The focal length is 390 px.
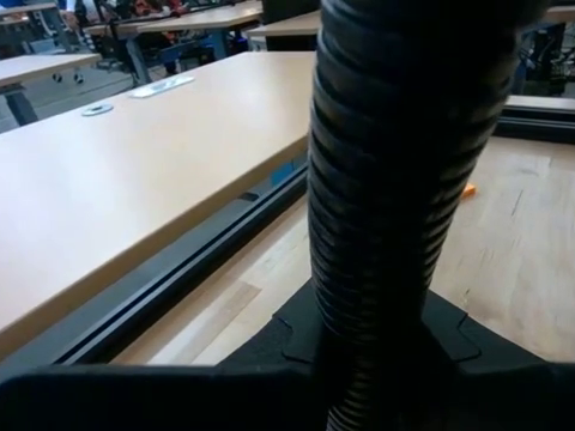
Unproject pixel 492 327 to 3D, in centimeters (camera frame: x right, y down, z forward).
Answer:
(12.1, 6.6, 21.7)

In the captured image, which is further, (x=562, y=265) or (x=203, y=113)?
(x=203, y=113)

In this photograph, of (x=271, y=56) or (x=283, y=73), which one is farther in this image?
(x=271, y=56)

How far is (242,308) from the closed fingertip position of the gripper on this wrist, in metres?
0.17

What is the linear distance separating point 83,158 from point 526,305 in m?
0.56

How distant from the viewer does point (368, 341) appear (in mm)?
67

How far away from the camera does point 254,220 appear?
34.5cm

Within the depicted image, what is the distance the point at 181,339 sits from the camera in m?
0.26

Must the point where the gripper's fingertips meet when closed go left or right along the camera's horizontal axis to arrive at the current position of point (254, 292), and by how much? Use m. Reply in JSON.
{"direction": "left", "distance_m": 0.044}

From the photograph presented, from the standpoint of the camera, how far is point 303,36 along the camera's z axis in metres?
1.04

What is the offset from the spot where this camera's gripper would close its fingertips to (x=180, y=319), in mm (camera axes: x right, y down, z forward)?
(-93, 50, 162)

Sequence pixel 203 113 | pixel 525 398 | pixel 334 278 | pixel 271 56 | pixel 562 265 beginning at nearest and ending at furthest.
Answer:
pixel 525 398 → pixel 334 278 → pixel 562 265 → pixel 203 113 → pixel 271 56

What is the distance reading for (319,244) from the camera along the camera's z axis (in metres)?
0.06

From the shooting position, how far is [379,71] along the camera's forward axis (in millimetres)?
42

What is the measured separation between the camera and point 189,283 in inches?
11.71

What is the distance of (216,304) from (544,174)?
0.987ft

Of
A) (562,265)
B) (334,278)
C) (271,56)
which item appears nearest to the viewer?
(334,278)

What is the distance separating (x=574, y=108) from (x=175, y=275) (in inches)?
18.25

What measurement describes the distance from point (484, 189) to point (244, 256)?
213mm

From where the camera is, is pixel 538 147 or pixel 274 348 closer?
pixel 274 348

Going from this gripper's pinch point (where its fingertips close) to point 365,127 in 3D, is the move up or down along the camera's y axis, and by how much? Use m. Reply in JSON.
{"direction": "up", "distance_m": 0.030}

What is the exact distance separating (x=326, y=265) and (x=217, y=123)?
554 millimetres

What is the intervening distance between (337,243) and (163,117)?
2.119 ft

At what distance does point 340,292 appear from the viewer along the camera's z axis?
63 mm

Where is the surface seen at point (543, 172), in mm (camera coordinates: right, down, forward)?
(231, -39, 327)

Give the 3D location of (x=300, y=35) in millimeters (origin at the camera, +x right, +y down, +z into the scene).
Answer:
(35, -483, 1041)

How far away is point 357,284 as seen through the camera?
2.38 inches
